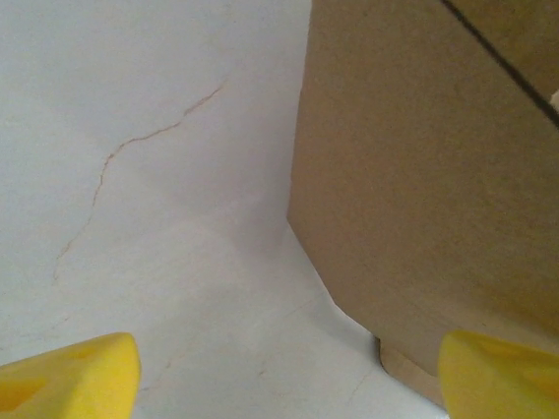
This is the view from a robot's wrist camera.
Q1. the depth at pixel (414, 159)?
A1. 83 mm

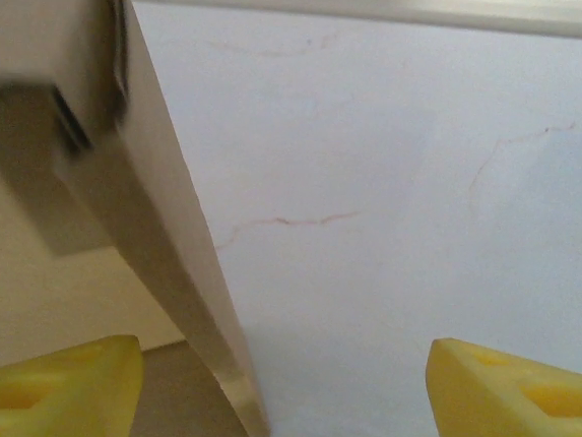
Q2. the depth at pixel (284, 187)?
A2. 244 mm

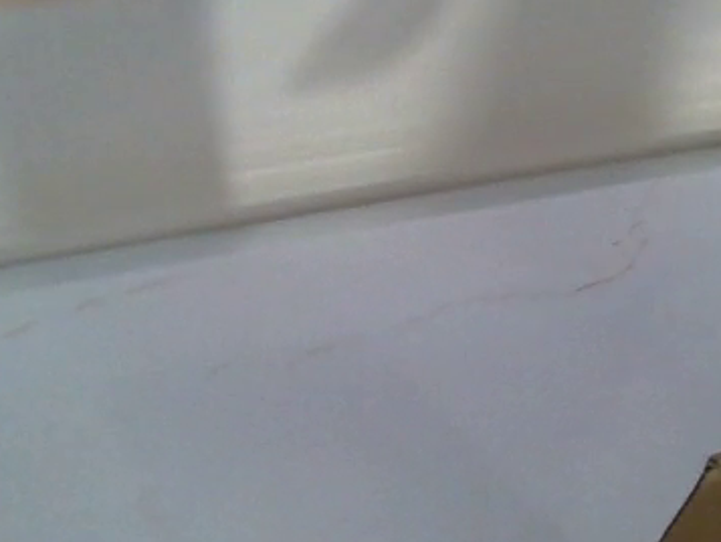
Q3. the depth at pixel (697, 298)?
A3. 382 mm

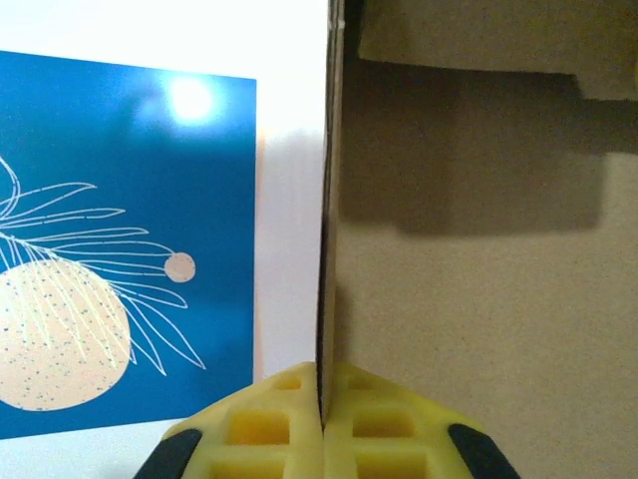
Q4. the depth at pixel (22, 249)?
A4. 420 mm

